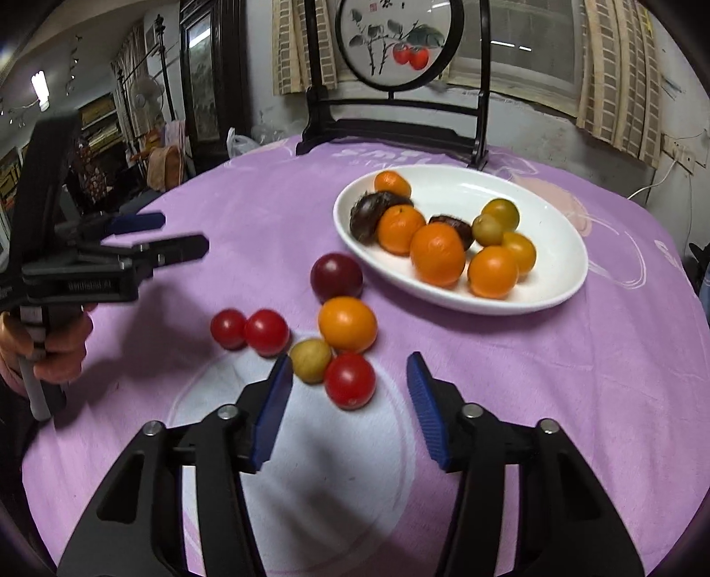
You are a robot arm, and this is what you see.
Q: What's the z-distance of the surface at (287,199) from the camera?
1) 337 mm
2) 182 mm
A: 1
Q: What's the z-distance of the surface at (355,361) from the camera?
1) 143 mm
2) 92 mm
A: 1
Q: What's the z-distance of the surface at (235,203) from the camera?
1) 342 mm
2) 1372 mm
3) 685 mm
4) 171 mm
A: 1
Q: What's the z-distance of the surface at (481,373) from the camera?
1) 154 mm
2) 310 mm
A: 1
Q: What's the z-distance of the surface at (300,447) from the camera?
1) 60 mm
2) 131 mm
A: 2
